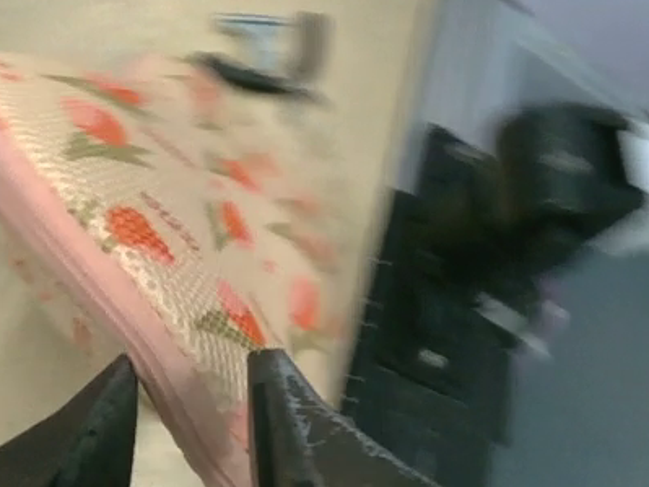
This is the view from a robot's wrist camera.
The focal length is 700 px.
is the spot at pixel x=361, y=324 more distant from the lens than the spot at pixel x=143, y=289
Answer: Yes
is the spot at pixel x=222, y=33 more distant from the lens than the spot at pixel x=422, y=35
Answer: No
is the spot at pixel x=503, y=341 more distant from the lens than the spot at pixel x=335, y=320
Answer: Yes
What is the Euclidean distance between the spot at pixel x=361, y=324 and the spot at pixel x=532, y=308?
Answer: 143 mm
